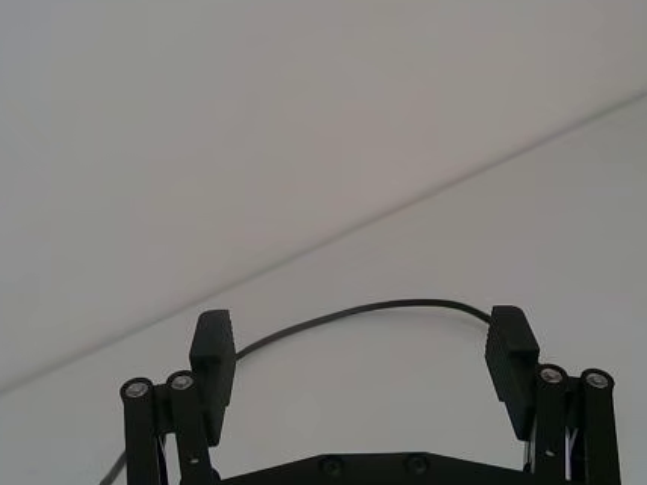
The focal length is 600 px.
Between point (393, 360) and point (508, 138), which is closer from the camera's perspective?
point (393, 360)

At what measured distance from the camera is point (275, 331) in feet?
1.415

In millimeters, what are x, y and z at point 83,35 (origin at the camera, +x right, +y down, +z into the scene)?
(-153, -132, 389)

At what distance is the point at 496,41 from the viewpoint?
1.795ft

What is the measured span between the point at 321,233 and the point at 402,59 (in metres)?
0.165

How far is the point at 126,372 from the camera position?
0.443m

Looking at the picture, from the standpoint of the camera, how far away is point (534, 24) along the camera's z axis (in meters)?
0.558

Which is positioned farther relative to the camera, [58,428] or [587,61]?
[587,61]

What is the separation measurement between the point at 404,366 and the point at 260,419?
94 millimetres

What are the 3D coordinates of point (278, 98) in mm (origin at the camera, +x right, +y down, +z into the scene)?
(-34, -112, 472)

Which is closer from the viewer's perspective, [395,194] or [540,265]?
[540,265]

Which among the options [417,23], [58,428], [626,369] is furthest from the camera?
[417,23]

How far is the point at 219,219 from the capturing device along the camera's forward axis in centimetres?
47.6

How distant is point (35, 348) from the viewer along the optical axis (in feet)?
1.408

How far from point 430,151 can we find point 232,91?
204mm

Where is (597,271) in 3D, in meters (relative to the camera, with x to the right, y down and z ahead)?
(0.184, 0.019, 0.391)

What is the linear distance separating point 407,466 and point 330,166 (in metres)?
0.420

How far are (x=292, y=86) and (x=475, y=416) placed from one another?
0.945 feet

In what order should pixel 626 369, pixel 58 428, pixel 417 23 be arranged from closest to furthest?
pixel 626 369, pixel 58 428, pixel 417 23

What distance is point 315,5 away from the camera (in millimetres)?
464

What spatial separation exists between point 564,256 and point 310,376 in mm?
197

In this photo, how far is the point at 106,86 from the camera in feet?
1.326

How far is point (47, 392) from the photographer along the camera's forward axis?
1.428ft
